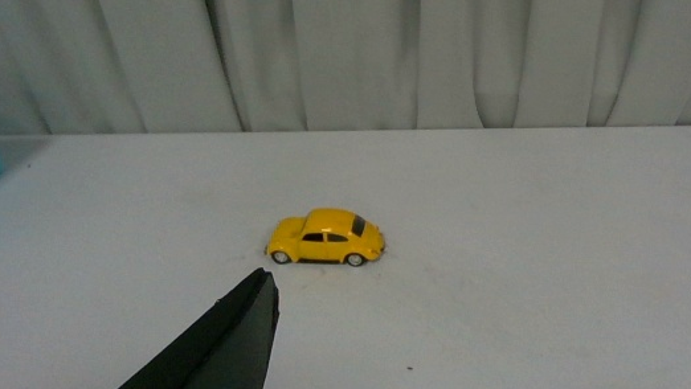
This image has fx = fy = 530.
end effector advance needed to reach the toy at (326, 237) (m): 0.273
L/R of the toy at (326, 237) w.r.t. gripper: left
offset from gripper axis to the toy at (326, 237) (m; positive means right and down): (-0.090, 0.213)
